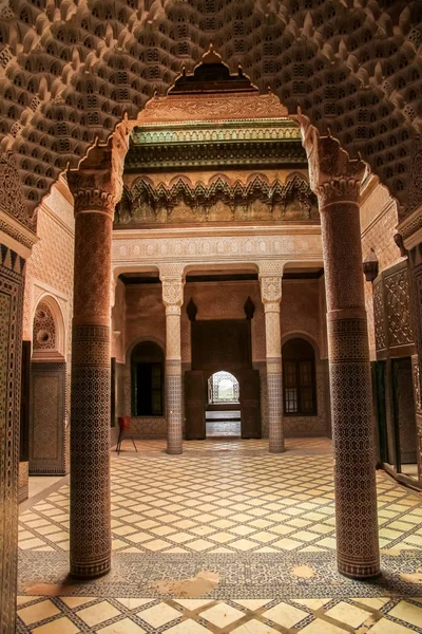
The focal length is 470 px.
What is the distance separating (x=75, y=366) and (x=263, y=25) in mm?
2279

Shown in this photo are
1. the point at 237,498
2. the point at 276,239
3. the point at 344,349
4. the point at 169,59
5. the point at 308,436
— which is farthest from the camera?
the point at 308,436

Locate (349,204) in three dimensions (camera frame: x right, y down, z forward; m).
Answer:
(0.92, -0.74, 3.10)

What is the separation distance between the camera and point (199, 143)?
730cm

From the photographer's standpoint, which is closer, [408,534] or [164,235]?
[408,534]

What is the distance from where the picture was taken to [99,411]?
10.1 ft

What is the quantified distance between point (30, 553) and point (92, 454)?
0.95 m

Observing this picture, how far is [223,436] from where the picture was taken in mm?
10453

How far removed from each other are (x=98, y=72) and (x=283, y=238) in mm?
5951

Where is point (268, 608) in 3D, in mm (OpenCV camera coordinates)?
(297, 1499, 2414)

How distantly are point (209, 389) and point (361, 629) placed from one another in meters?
16.9

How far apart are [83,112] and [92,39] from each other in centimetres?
43

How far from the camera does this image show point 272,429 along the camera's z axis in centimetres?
804

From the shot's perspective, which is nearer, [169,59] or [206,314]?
[169,59]

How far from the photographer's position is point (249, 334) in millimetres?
10422

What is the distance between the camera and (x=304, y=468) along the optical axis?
21.5 ft

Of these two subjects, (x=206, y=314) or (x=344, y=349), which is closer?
(x=344, y=349)

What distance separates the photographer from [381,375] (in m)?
6.25

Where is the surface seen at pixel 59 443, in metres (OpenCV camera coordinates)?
(-2.01, 1.67, 6.21)

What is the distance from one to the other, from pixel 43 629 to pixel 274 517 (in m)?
2.35

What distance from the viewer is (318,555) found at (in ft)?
10.3

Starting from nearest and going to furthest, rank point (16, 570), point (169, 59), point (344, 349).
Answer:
1. point (16, 570)
2. point (169, 59)
3. point (344, 349)

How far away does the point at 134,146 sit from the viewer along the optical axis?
24.2 feet
